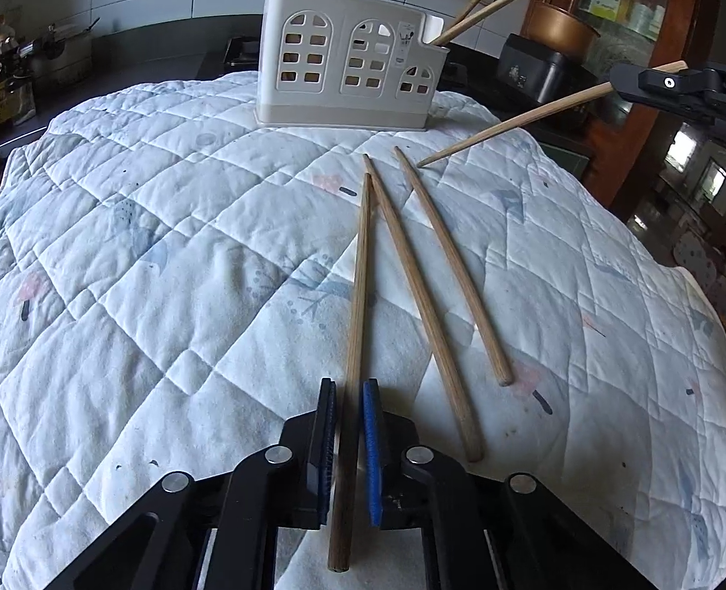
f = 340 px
Distance of the wooden chopstick seen at (359, 301) relative to the white utensil holder seen at (347, 74)? I need it in m. No need to be exact.
Answer: 0.24 m
The spot at (557, 77): how much farther than the spot at (292, 511)? I need it in m. No need to be exact.
Answer: 0.62 m
Depth check: which is nearer the camera, the spot at (280, 555) or the white utensil holder seen at (347, 74)?
Answer: the spot at (280, 555)
Assess if the spot at (409, 108) is at a larger distance from the camera than the wooden chopstick seen at (359, 301). Return a boolean.
Answer: true
What is the depth value of the spot at (163, 433)? I need it in m. No need to be exact.
Answer: 0.10 m
Compute the depth of the spot at (83, 197) in camera coordinates. I need it in m. No need to be exact.
Answer: 0.18 m
Can you tell how far the spot at (301, 232) is from the camera? I need it in m. No need to be exact.
Answer: 0.19 m
